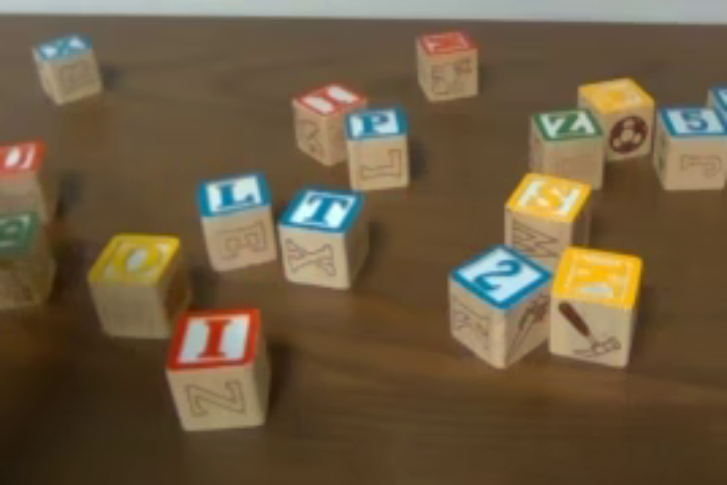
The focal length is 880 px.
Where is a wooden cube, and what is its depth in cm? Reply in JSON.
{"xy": [215, 369], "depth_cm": 30.1}
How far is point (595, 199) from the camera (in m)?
0.42
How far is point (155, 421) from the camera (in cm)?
32.3
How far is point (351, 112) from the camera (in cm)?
45.7
